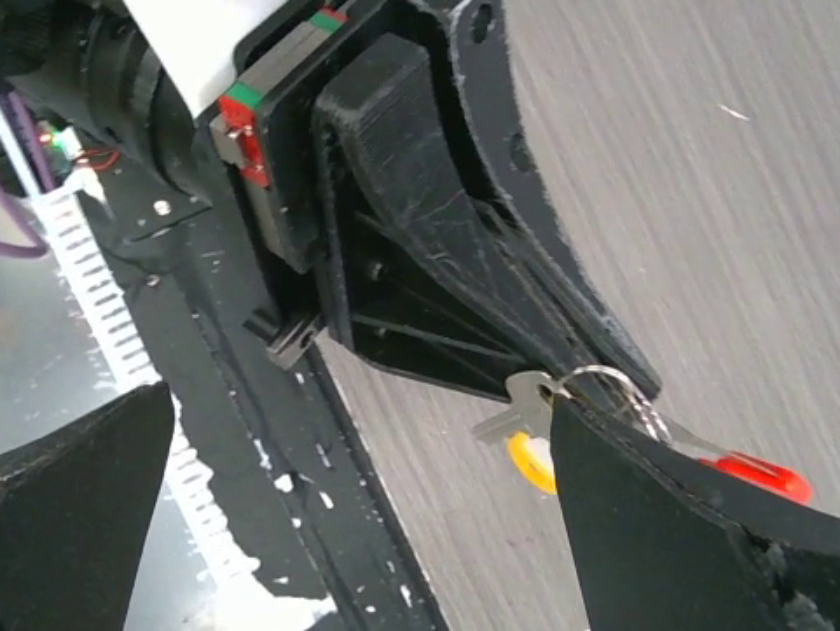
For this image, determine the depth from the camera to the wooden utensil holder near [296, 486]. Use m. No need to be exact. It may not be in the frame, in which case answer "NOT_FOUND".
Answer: NOT_FOUND
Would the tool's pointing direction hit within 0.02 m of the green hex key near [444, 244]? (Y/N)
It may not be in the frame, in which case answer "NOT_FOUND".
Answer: NOT_FOUND
